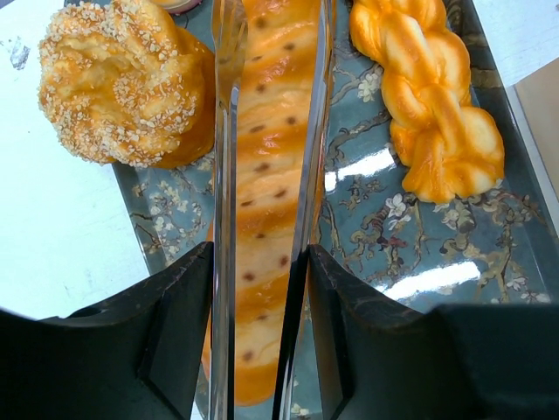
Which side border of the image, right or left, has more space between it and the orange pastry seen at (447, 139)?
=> Left.
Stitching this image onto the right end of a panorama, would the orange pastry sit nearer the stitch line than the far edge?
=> No.
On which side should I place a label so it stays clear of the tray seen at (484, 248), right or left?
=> Left.
